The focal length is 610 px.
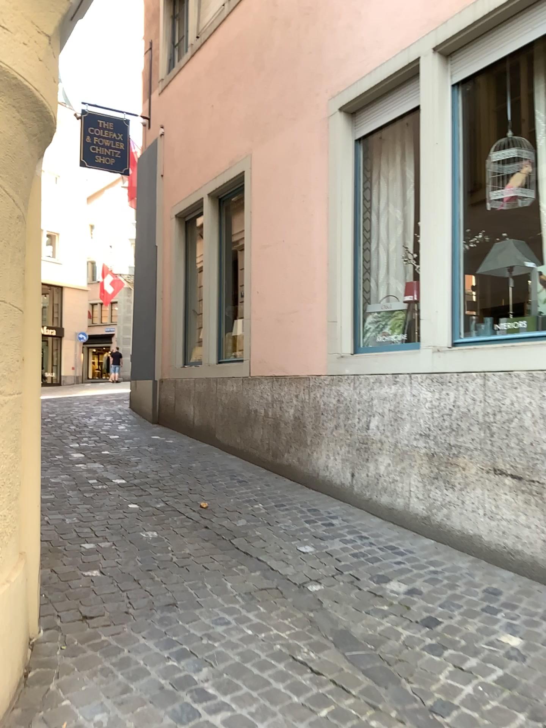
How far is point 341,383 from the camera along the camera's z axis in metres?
4.73

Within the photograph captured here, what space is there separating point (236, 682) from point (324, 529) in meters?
1.92

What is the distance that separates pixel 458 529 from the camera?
3721mm

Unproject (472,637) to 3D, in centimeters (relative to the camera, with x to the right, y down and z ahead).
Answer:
(85, 119, 262)

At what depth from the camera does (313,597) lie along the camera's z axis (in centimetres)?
301

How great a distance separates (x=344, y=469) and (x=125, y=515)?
167 cm

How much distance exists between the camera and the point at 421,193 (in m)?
4.16

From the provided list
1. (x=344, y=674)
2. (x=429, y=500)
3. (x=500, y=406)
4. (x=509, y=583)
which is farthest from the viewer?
(x=429, y=500)

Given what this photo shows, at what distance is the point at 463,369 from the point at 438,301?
20.7 inches

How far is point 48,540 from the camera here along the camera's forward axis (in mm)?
3510

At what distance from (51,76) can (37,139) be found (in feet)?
0.68

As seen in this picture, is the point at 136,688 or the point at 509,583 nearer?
the point at 136,688

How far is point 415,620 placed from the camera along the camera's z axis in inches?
110

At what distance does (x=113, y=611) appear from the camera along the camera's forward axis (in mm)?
2695

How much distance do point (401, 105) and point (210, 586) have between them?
3476 mm

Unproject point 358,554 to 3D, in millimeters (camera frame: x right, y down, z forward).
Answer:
(500, 1145, 3611)

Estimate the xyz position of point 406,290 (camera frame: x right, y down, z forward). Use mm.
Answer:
(966, -523, 4430)

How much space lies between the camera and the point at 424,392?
4051mm

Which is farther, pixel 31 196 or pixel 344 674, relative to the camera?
pixel 344 674

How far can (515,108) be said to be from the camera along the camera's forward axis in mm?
3924

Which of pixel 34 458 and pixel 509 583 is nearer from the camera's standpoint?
pixel 34 458

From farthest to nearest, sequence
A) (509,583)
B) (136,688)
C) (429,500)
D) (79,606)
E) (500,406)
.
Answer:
(429,500), (500,406), (509,583), (79,606), (136,688)

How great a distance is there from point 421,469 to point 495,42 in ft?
9.10
